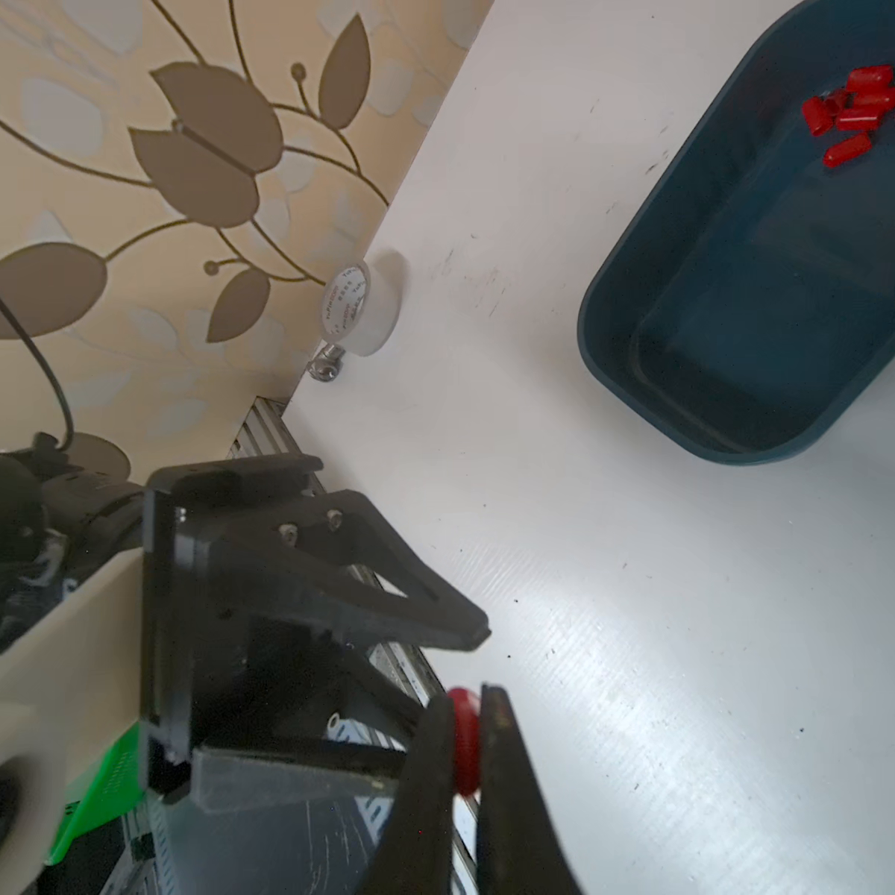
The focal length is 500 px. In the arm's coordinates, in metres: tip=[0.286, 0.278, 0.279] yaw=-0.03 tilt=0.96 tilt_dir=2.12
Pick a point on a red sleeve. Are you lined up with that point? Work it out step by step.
Red sleeve: at (463, 743)
Going straight down, the gripper lands at: (744, 640)
Offset right in the picture ≈ 0.007 m, after correcting for the viewing angle (in raw pixels, the point is left of the landing spot)
Offset up in the picture ≈ 0.000 m
Picture right, in the arm's axes = (cos(yaw), sin(yaw)) = (cos(-0.03), sin(-0.03)) = (1.000, -0.030)
Picture up, in the arm's axes = (-sin(yaw), cos(yaw)) = (0.030, 1.000)
Move = offset right · picture right + offset up · picture up = 0.007 · (1.000, -0.030) + 0.000 · (0.030, 1.000) = (0.007, 0.000) m
Target = tip + move = (0.286, 0.278) + (0.007, 0.000) = (0.293, 0.278) m
Distance to move = √(0.007² + 0.000²) = 0.007 m
Lined up (within 0.02 m)? 0.007 < 0.02, so yes
